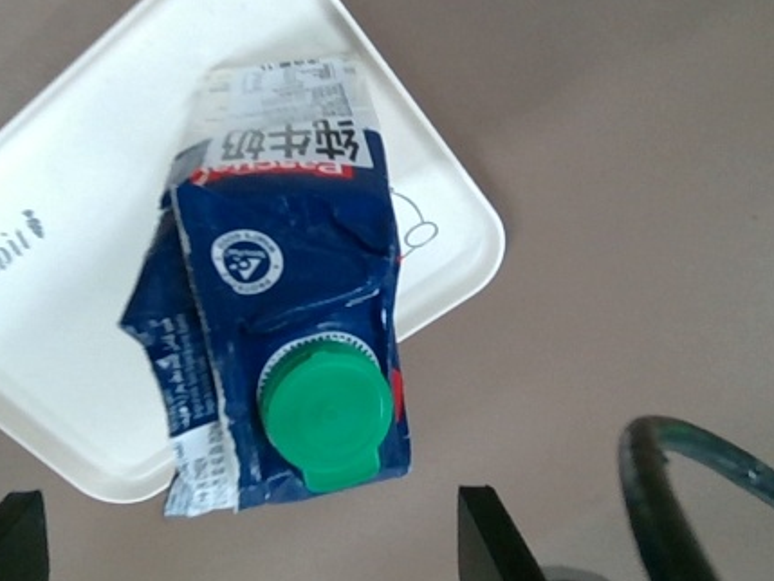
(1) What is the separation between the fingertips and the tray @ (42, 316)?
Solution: 26.1 cm
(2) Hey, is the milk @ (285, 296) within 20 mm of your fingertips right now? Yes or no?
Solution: No
